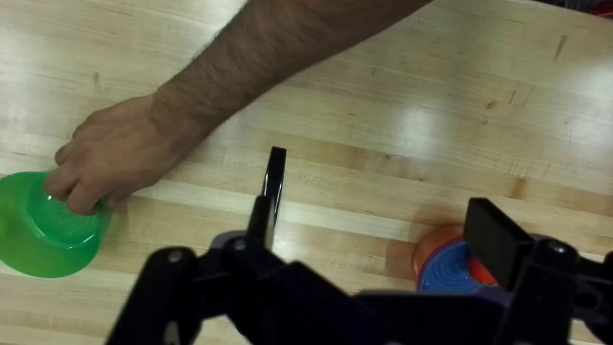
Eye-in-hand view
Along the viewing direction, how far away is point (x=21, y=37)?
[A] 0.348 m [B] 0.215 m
A

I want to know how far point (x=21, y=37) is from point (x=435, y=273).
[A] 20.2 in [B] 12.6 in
A

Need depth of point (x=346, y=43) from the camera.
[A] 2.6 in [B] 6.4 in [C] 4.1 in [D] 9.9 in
D

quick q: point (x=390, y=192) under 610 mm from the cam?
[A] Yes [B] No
A

